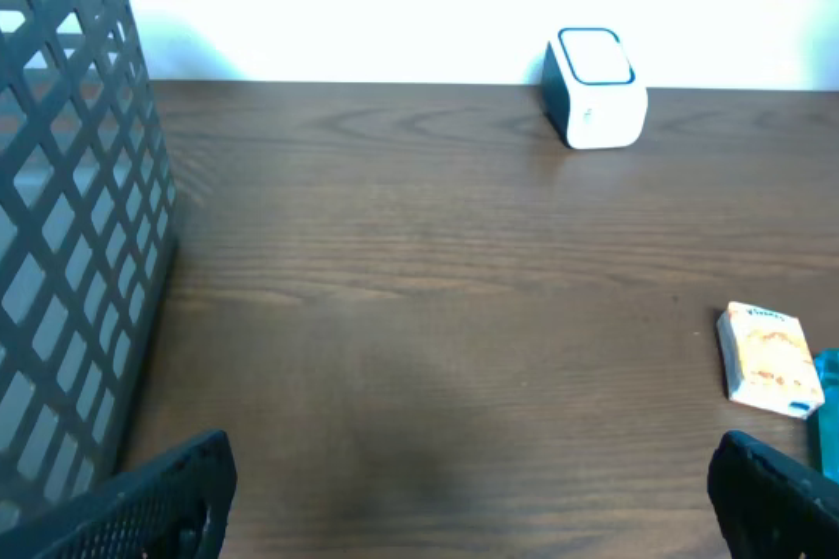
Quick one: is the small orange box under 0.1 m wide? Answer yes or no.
yes

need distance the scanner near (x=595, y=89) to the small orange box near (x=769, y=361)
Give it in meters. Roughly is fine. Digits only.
0.30

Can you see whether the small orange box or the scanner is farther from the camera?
scanner

